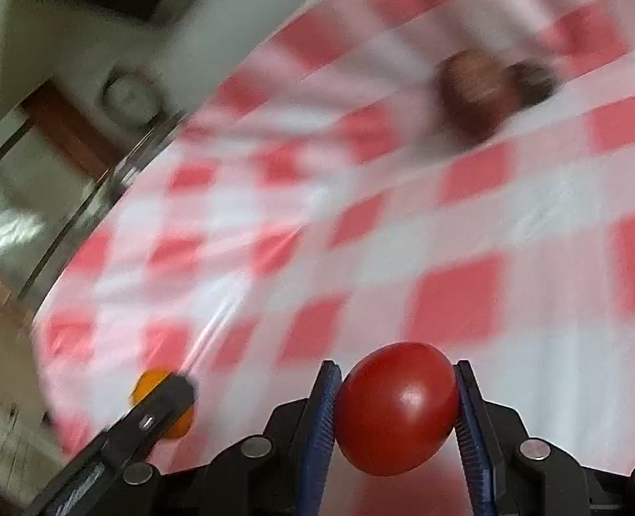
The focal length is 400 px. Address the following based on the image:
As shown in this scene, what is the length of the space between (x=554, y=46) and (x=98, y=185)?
1761 mm

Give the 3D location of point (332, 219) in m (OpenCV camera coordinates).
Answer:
(0.013, -0.037, 0.377)

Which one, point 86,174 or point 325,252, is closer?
point 325,252

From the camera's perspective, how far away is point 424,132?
0.346 metres

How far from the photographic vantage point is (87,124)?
149.7cm

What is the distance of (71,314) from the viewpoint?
361mm

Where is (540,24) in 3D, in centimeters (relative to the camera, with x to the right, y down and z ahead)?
(16.0, -18.5, 23.2)

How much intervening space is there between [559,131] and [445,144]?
109 mm

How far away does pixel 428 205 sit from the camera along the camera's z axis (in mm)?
270

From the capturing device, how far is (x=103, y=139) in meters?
1.545

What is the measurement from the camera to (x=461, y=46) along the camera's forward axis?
280mm

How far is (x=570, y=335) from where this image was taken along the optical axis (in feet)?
0.425

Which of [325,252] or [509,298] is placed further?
[325,252]

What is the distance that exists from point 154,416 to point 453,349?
5.60 inches

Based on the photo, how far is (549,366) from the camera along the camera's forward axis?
12.9cm

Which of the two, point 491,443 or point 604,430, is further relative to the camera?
point 604,430

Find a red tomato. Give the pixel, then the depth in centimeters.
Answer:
(397, 407), 9.4 centimeters

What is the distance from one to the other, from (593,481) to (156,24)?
1260mm

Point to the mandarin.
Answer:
(150, 384)
